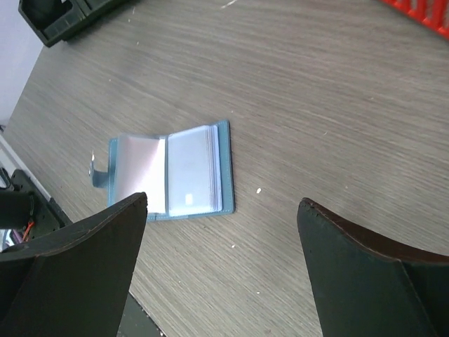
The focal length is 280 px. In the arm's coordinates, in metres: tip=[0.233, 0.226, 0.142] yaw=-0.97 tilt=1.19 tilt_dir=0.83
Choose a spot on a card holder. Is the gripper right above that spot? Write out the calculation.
Card holder: pixel (197, 180)
Where the gripper would land: (289, 217)
Gap right in the picture ≈ -0.096 m
Gap up in the picture ≈ 0.042 m
Picture right, in the arm's axes = (cos(yaw), sin(yaw)) = (cos(-0.97), sin(-0.97)) = (0.565, -0.825)
Picture up, in the arm's axes = (-sin(yaw), cos(yaw)) = (0.825, 0.565)
Move = gap right × picture right + gap up × picture up = -0.096 × (0.565, -0.825) + 0.042 × (0.825, 0.565) = (-0.020, 0.103) m
New position = tip + move = (0.233, 0.226) + (-0.020, 0.103) = (0.213, 0.329) m
Length of the move = √((-0.020)² + 0.103²) = 0.105 m
Lined up (within 0.02 m)? 0.105 ≥ 0.02, so no
